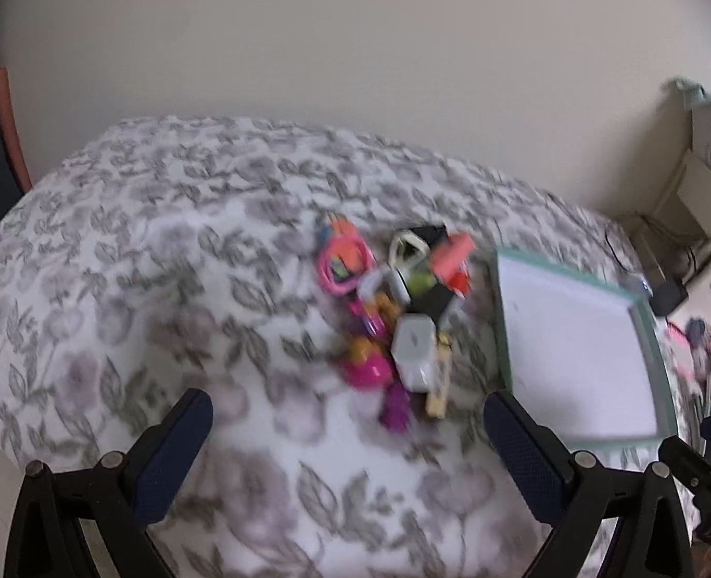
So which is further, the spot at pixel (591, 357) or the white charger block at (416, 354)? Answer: The spot at pixel (591, 357), by depth.
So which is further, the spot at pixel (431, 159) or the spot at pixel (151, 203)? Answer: The spot at pixel (431, 159), by depth.
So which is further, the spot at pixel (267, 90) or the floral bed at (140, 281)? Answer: The spot at pixel (267, 90), by depth.
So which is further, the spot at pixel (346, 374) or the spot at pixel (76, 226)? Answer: The spot at pixel (76, 226), by depth.
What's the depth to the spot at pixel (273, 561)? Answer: Its depth is about 15.8 cm.
